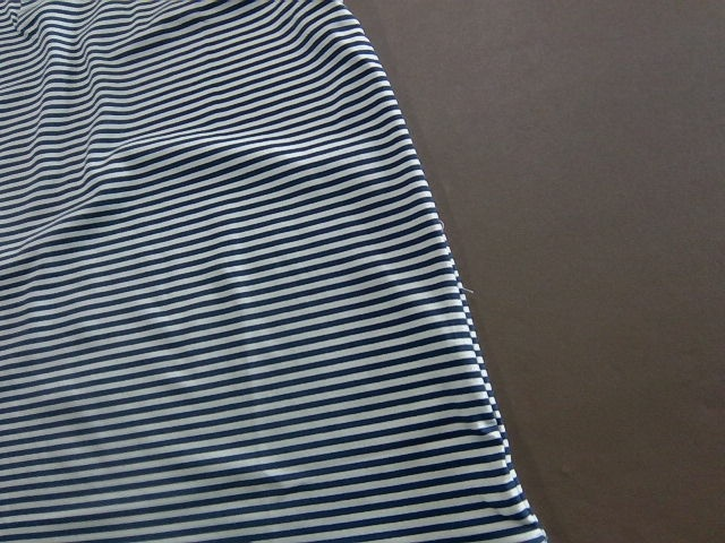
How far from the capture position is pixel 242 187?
0.979 feet

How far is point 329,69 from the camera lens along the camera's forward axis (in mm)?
304

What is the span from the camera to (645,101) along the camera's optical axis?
0.261 meters

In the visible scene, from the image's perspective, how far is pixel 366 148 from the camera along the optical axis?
28.4cm

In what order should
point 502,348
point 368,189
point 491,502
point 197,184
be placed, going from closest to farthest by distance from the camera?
point 491,502 → point 502,348 → point 368,189 → point 197,184

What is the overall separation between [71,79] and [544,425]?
357mm

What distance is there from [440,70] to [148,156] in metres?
0.177

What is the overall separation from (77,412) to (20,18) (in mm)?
288

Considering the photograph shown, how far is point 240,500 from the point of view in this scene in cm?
25.2

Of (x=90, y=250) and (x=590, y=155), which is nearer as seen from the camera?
(x=590, y=155)

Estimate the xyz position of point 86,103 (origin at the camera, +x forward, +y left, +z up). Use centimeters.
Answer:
(34.0, 18.0, 10.8)

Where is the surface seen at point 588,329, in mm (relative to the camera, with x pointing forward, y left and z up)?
(240, -103, -28)

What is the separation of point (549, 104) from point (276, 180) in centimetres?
15.1

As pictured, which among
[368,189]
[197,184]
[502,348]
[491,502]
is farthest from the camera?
[197,184]

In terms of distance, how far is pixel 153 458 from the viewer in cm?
26.7

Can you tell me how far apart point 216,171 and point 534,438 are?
0.721 ft

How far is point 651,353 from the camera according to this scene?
0.232m

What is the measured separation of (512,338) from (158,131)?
0.241 metres

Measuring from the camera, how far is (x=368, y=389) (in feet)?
0.827

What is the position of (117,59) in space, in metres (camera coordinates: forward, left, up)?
(0.341, 0.161, 0.138)

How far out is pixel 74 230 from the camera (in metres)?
0.313

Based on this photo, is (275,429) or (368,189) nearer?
(275,429)

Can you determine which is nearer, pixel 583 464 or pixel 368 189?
pixel 583 464
